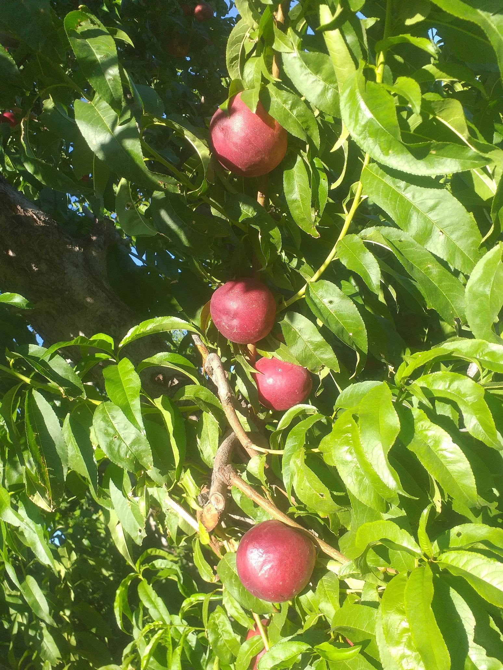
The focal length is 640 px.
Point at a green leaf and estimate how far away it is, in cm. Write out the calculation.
Position in the image: (387, 136)
Edge pixels: (341, 98), (481, 167)
Span in the image = sqrt((481 - 341)**2 + (167 - 98)**2) = 156 px
Actual span ~ 10.5 cm
Distance from the camera = focal length * actual span / span in the image = 640 * 10.5 / 156 = 43.1 cm
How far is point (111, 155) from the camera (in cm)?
53.9
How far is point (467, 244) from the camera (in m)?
0.479
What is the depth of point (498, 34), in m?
0.409
